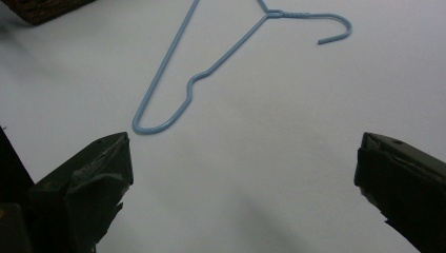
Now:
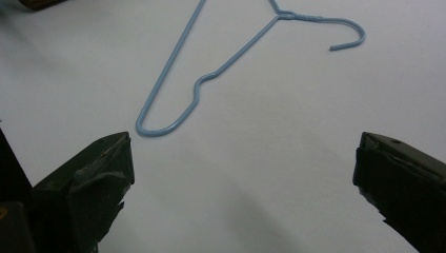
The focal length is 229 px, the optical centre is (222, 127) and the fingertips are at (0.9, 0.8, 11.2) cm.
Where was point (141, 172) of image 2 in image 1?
[140, 172]
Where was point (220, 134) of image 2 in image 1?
[213, 128]
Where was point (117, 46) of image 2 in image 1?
[113, 53]
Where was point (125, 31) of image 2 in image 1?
[121, 38]
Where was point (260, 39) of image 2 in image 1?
[250, 37]
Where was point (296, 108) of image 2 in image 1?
[287, 100]
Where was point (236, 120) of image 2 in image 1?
[228, 115]
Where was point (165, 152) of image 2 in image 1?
[161, 148]
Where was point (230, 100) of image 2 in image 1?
[223, 96]
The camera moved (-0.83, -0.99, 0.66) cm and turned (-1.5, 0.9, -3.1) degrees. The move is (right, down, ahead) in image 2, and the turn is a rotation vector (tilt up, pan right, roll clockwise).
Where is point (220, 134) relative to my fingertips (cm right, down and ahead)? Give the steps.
Match in image 1: (213, 128)
Lens distortion: small
With the camera's turn undone = (213, 128) rotated by (1.5, -0.9, 3.1) degrees = (210, 121)
Shift in y = 121 - 134 = -13 px
Pixels from centre = 121 - 127 = -6 px
Depth = (focal length * move down - pixels from centre * move ahead) / shift = (229 * (-0.99) - (-6) * 0.66) / (-13) = (-226.71 - (-3.96)) / (-13) = -222.75 / (-13) = 17.1 cm
Right of the camera = (x - centre x) * depth / focal length = (220 - 222) * 17.1 / 229 = -0.1 cm
Down from the camera = (y - centre y) * depth / focal length = (134 - 127) * 17.1 / 229 = 0.5 cm
Offset = (right, down, depth) - fingertips = (-0.1, 0.5, 17.1) - (0.9, 0.8, 11.2) = (-1.0, -0.3, 5.9) cm
Would closing now pinch that exact spot? no
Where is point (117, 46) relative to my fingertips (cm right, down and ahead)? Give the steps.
Match in image 1: (113, 53)
Lens distortion: small
With the camera's turn undone = (113, 53) rotated by (1.5, -0.9, 3.1) degrees = (112, 40)
Shift in y = 40 - 46 = -6 px, too small to triangulate
Depth ≈ 24.1 cm
Right of the camera = (x - centre x) * depth / focal length = (117 - 222) * 24.1 / 229 = -11.1 cm
Down from the camera = (y - centre y) * depth / focal length = (46 - 127) * 24.1 / 229 = -8.5 cm
Offset = (right, down, depth) - fingertips = (-11.1, -8.5, 24.1) - (0.9, 0.8, 11.2) = (-12.0, -9.3, 12.9) cm
Would closing now pinch that exact spot? no
